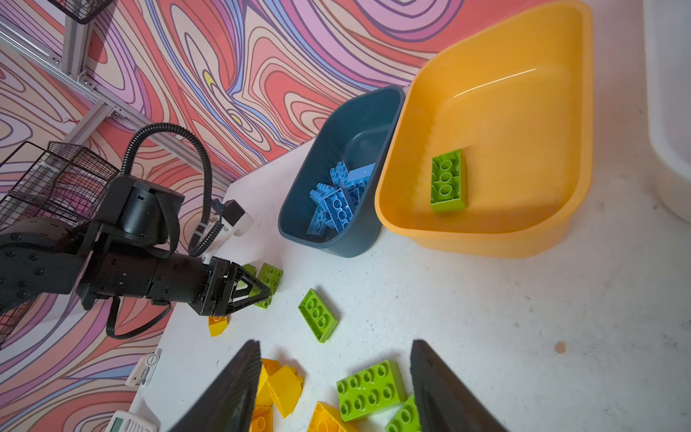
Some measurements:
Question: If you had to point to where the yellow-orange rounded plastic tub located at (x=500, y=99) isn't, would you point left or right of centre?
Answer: Left

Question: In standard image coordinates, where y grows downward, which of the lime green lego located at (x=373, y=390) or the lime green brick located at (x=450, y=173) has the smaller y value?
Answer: The lime green brick

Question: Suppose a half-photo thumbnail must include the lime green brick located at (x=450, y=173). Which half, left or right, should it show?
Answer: Right

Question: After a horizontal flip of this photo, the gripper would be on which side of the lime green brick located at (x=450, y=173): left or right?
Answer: Right

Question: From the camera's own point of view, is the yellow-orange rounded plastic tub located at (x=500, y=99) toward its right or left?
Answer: Right

